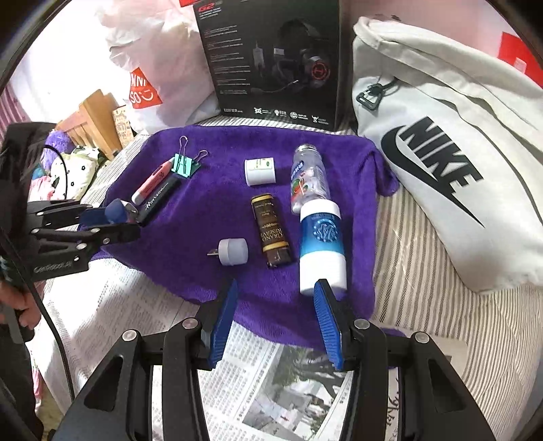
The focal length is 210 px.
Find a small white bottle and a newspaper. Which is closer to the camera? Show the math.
Small white bottle: pixel (321, 242), depth ≈ 15.2 cm
Newspaper: pixel (268, 391), depth ≈ 13.2 cm
Depths: 13.2 < 15.2
Closer to the camera: newspaper
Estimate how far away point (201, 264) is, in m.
0.191
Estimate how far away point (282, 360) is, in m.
0.145
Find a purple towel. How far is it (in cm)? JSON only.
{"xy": [210, 209], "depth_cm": 22.5}
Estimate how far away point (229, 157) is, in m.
0.268
